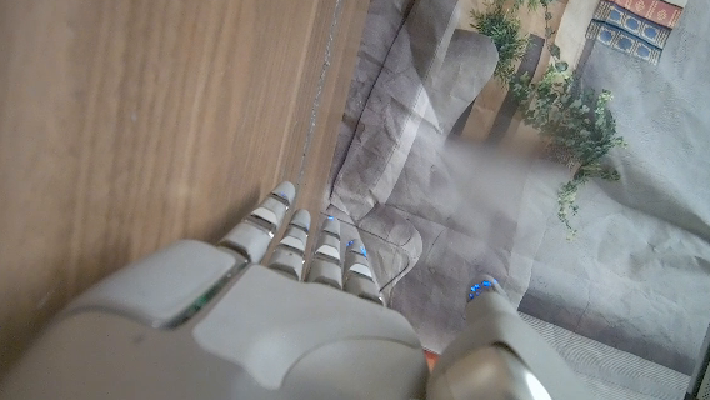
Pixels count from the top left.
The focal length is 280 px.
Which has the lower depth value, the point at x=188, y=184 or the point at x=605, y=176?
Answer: The point at x=188, y=184
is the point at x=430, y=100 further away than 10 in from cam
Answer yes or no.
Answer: Yes
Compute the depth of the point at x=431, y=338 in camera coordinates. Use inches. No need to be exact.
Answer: Roughly 22 in
